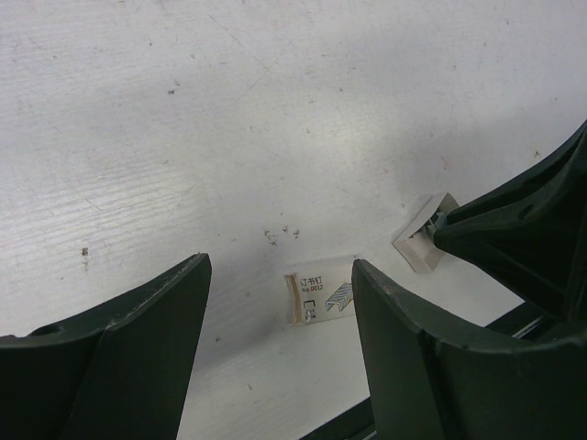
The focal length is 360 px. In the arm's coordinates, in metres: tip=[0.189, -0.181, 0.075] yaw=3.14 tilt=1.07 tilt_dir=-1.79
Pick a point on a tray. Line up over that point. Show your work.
Tray: at (424, 242)
Spot straight below the gripper: (244, 267)
Error right in the picture ≈ 0.120 m
Error up in the picture ≈ 0.019 m
Picture right, in the arm's axes = (cos(yaw), sin(yaw)) = (cos(3.14), sin(3.14)) = (-1.000, 0.002)
Picture up, in the arm's axes = (-sin(yaw), cos(yaw)) = (-0.002, -1.000)
Move = error right · picture right + error up · picture up = 0.120 · (-1.000, 0.002) + 0.019 · (-0.002, -1.000) = (-0.120, -0.019) m
Goal = tip + move = (0.189, -0.181) + (-0.120, -0.019) = (0.069, -0.200) m
Length of the move = √((-0.120)² + (-0.019)²) = 0.121 m
Lined up before the move (within 0.02 m)? 0.121 ≥ 0.02, so no
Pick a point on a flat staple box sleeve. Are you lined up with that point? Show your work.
Flat staple box sleeve: at (321, 295)
Spot straight below the gripper: (244, 267)
Error right in the picture ≈ 0.040 m
Error up in the picture ≈ -0.015 m
Picture right, in the arm's axes = (cos(yaw), sin(yaw)) = (cos(3.14), sin(3.14)) = (-1.000, 0.002)
Picture up, in the arm's axes = (-sin(yaw), cos(yaw)) = (-0.002, -1.000)
Move = error right · picture right + error up · picture up = 0.040 · (-1.000, 0.002) + (-0.015) · (-0.002, -1.000) = (-0.040, 0.015) m
Goal = tip + move = (0.189, -0.181) + (-0.040, 0.015) = (0.149, -0.166) m
Length of the move = √((-0.040)² + 0.015²) = 0.043 m
Lined up (within 0.02 m)? 0.043 ≥ 0.02, so no
